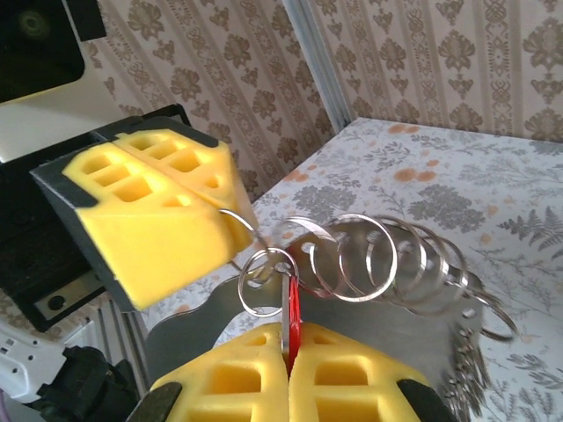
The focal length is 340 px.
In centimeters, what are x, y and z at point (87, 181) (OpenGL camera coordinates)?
(-5.8, 0.9, -10.0)

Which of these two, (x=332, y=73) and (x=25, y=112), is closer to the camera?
(x=25, y=112)

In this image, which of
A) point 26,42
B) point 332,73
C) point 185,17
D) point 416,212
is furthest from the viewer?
point 332,73

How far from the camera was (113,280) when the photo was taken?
0.100m

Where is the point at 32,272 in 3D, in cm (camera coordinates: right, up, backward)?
(-9.5, -2.3, -12.8)

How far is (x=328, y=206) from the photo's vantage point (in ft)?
2.250

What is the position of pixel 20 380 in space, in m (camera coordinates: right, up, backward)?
(-0.306, -0.197, -0.395)

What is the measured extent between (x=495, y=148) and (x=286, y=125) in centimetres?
48.3

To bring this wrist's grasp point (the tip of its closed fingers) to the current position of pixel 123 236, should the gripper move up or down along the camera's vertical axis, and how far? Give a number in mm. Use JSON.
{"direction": "up", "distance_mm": 29}

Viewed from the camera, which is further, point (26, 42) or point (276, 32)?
point (276, 32)

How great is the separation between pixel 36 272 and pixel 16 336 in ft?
1.239

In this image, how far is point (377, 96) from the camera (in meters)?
0.815

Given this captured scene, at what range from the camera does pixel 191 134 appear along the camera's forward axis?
0.123m

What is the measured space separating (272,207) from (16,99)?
656 millimetres

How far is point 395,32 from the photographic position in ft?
2.177

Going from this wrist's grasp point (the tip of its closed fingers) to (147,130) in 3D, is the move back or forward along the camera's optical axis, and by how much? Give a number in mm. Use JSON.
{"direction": "forward", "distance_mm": 34}

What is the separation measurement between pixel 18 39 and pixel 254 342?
0.125 m

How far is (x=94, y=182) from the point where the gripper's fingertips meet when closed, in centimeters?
7.2

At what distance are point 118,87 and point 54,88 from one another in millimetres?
613

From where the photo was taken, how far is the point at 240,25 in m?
0.753

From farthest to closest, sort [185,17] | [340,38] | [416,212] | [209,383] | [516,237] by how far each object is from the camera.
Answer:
[340,38]
[185,17]
[416,212]
[516,237]
[209,383]

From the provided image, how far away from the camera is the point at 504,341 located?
36.2 centimetres

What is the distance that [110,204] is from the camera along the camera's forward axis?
91 millimetres

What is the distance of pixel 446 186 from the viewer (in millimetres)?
584

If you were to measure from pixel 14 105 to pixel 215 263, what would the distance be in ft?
0.321

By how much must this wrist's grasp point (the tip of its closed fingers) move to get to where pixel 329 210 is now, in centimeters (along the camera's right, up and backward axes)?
(8.8, 3.6, -58.2)

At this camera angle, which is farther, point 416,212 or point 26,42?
point 416,212
